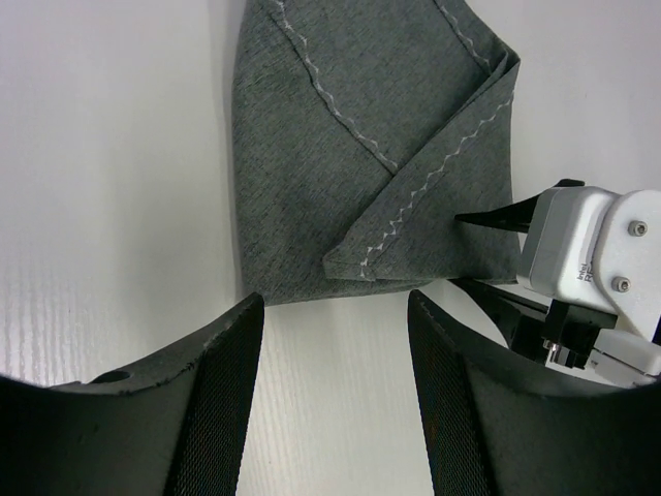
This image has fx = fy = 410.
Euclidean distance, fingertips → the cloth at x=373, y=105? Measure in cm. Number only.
19.4
